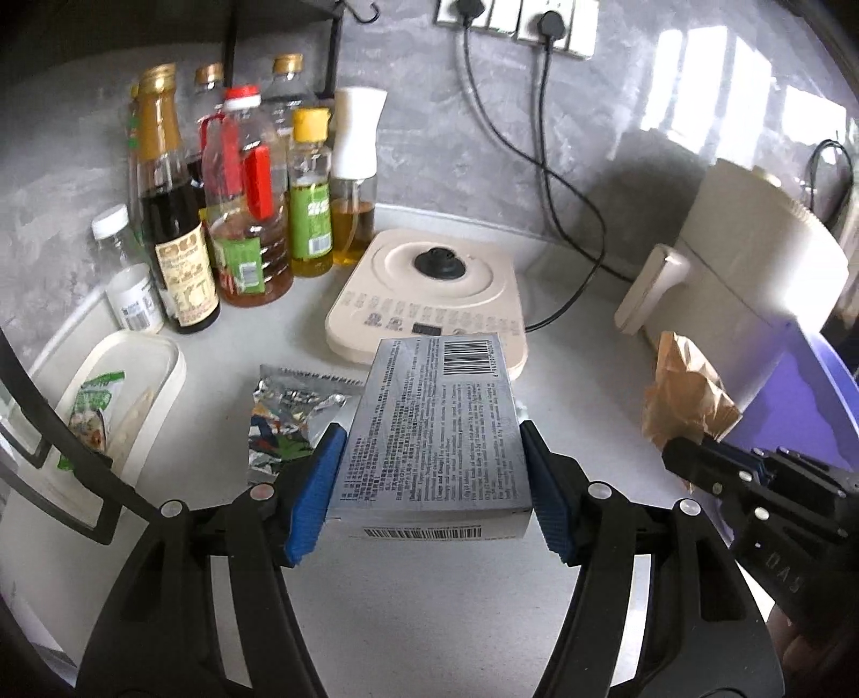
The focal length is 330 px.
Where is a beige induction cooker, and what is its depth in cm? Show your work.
Pixel: (435, 290)
Endpoints: (341, 291), (522, 311)
Span in the image = sqrt((522 - 341)^2 + (311 - 291)^2) = 182 px
Actual span: about 17.4 cm
Distance from the camera = focal length * actual span / span in the image = 330 * 17.4 / 182 = 31.5 cm
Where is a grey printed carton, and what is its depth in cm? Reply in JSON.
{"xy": [435, 424], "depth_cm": 11.6}
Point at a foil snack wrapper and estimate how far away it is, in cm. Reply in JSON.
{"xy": [290, 424], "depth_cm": 17.3}
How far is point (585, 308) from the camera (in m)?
0.387
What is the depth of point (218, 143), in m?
0.202
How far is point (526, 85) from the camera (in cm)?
28.0
